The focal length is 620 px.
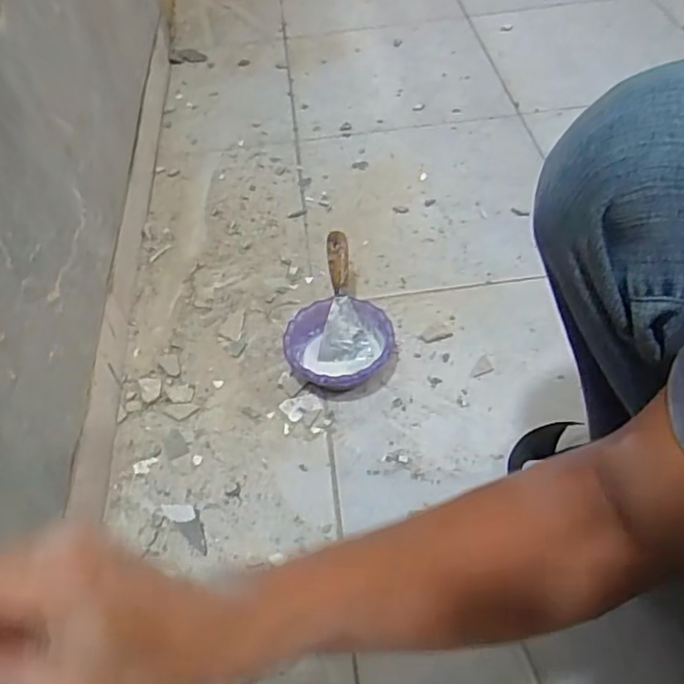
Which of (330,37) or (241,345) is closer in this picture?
(241,345)

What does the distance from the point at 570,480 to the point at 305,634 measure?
0.537ft

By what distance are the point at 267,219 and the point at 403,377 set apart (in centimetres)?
37.7

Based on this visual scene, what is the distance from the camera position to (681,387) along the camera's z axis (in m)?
0.307

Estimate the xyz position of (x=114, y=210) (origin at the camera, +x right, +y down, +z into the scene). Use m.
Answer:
(-0.295, -0.170, 0.809)

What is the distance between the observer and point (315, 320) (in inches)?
31.00

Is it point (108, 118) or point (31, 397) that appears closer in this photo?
point (31, 397)

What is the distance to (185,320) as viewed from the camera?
0.855m

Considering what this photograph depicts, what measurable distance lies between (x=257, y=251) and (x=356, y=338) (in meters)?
0.256

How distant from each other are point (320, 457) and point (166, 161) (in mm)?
672

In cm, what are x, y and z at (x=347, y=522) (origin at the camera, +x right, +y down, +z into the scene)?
(0.6, 18.9, 65.6)

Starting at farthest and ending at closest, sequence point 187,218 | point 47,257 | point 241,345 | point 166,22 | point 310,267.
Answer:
1. point 166,22
2. point 187,218
3. point 310,267
4. point 241,345
5. point 47,257

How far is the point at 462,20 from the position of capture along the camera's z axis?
4.322 ft

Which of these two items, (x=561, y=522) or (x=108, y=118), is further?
(x=108, y=118)

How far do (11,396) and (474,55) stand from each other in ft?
3.648

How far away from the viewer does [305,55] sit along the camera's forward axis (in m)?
1.322

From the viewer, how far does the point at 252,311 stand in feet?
2.808

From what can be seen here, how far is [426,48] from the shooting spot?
127.9 cm

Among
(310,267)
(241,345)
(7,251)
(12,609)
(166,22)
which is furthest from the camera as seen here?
(166,22)

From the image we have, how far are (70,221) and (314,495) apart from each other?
0.403 m

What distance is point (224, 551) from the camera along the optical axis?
0.645 m

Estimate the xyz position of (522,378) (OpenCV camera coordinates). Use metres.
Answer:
(0.217, 0.044, 0.750)

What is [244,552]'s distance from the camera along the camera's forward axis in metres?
0.644
